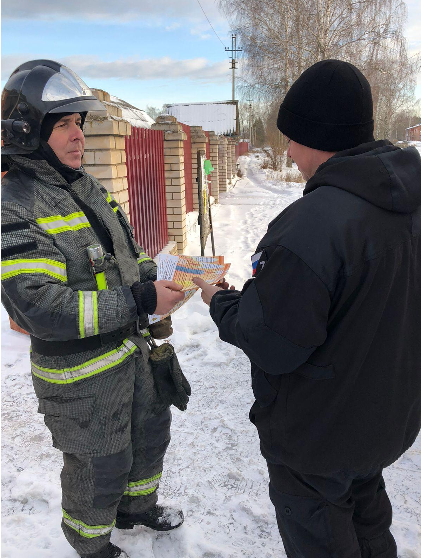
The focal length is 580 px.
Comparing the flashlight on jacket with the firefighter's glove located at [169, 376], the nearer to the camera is the flashlight on jacket.
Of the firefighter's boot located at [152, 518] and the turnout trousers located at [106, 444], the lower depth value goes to the turnout trousers.
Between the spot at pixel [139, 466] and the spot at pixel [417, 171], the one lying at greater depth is the spot at pixel [139, 466].
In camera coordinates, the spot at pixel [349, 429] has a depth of 6.5 feet.
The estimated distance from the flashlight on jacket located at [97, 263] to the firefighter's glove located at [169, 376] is 2.2 feet.
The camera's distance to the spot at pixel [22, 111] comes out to 6.8 feet.
